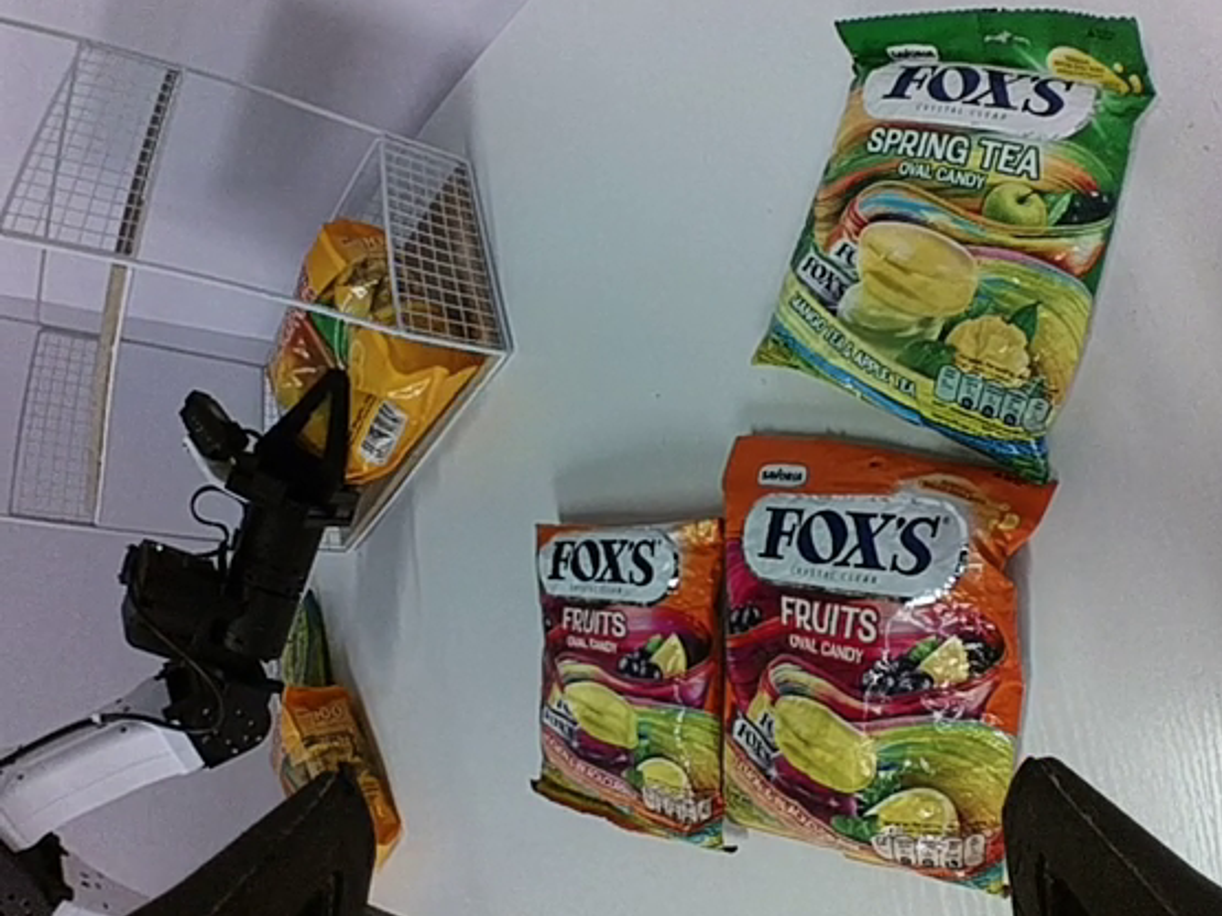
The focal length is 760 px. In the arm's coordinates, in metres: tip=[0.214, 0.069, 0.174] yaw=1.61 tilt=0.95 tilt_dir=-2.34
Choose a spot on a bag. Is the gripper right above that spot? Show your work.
Bag: pixel (941, 280)
Where the gripper would land: (1067, 651)
Error right in the image: about -0.031 m
Error up in the image: about 0.130 m
Image right, in the arm's axes = (cos(yaw), sin(yaw)) = (cos(1.61), sin(1.61)) = (-0.039, 0.999)
Image up, in the arm's axes = (-sin(yaw), cos(yaw)) = (-0.999, -0.039)
Move = error right * image right + error up * image up = -0.031 * (-0.039, 0.999) + 0.130 * (-0.999, -0.039) = (-0.129, -0.036) m
Goal = tip + move = (0.214, 0.069) + (-0.129, -0.036) = (0.085, 0.033) m
Distance to move = sqrt((-0.129)^2 + (-0.036)^2) = 0.134 m
Lined up (within 0.02 m)? 0.134 >= 0.02, so no
